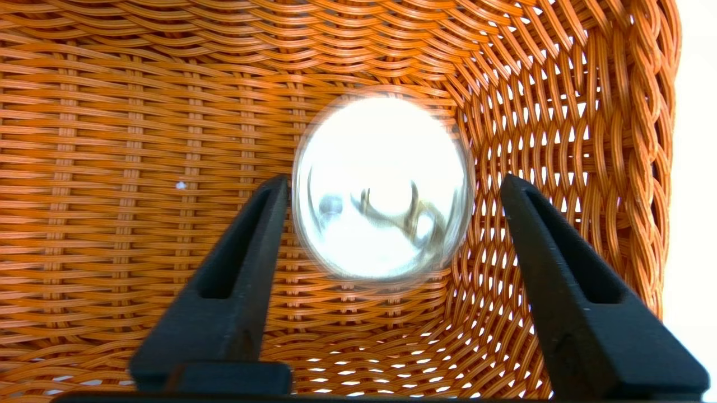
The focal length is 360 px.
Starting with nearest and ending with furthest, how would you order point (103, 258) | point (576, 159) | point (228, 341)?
point (228, 341) < point (576, 159) < point (103, 258)

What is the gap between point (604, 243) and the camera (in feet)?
0.394

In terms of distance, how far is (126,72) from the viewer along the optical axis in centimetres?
15.3

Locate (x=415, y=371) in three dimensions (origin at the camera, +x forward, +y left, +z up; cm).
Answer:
(15.9, -2.4, -7.4)

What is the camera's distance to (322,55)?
0.164m

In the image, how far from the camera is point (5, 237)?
145mm

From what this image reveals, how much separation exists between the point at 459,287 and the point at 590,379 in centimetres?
11.3

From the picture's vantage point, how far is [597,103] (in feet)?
0.409

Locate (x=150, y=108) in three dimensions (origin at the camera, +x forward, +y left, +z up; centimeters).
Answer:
(15.6, 9.1, 4.1)

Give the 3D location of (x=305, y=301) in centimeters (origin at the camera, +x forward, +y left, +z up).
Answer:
(17.3, 2.7, -4.7)

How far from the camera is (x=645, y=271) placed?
110mm

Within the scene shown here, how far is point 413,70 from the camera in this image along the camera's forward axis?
0.176 meters

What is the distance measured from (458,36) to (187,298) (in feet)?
0.491

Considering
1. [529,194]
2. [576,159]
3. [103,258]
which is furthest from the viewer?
[103,258]

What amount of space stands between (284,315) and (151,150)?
9.5 centimetres

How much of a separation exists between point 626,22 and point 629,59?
12mm

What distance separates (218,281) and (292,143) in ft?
0.321

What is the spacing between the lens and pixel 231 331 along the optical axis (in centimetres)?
6.8

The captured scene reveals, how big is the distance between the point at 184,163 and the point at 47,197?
2.14 inches

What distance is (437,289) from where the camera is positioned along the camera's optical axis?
0.187m

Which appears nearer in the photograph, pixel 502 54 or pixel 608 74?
pixel 608 74

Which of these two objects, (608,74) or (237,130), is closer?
(608,74)

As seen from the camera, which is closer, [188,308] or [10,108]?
[188,308]
